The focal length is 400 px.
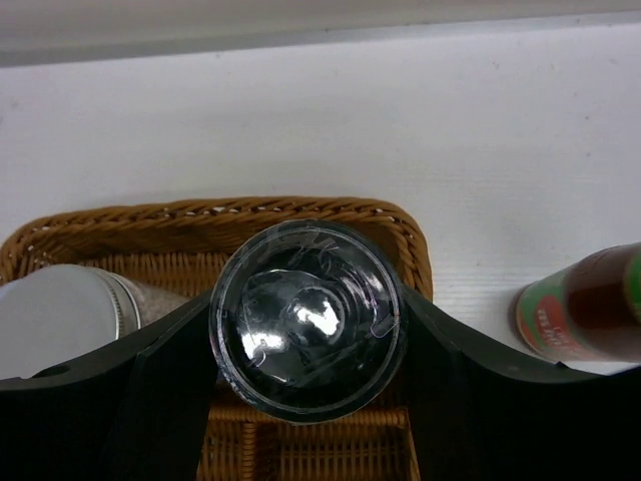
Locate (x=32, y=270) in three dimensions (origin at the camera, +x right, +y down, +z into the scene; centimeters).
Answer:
(-20.8, 1.9, 27.9)

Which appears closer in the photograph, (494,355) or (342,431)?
(494,355)

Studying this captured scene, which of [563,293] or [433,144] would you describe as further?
[433,144]

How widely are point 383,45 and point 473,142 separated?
0.123 metres

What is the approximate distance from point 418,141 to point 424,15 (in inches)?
5.21

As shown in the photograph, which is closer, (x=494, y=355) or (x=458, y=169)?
(x=494, y=355)

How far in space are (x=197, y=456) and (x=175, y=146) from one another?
0.965ft

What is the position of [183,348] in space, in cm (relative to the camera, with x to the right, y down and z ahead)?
(-3.6, 2.7, 10.2)

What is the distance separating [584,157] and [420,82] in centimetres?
14.2

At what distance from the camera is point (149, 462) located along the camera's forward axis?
0.083 metres

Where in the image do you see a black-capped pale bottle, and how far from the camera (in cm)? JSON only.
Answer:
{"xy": [307, 319], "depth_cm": 11.9}

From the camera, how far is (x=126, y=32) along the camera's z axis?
399 millimetres

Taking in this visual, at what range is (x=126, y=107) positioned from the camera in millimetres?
370

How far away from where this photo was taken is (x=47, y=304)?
5.82 inches

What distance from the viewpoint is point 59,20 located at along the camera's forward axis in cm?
39.5

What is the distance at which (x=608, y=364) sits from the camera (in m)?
0.254

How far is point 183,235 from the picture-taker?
0.279 metres

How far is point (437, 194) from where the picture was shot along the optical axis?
304 mm
